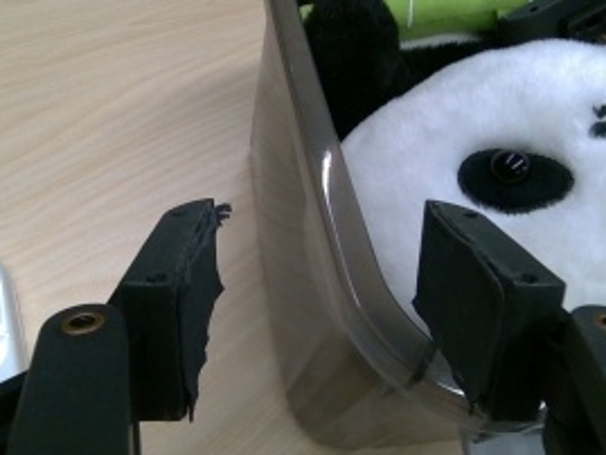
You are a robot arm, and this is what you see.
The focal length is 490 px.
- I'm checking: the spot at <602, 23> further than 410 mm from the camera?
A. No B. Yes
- A
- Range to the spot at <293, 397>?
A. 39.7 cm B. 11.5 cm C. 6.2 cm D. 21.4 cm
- D
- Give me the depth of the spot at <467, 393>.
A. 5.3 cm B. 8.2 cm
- B
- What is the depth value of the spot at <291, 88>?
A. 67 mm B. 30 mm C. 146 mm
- C
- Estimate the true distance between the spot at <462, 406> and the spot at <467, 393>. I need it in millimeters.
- 11 mm
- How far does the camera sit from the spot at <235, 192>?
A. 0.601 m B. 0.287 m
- B
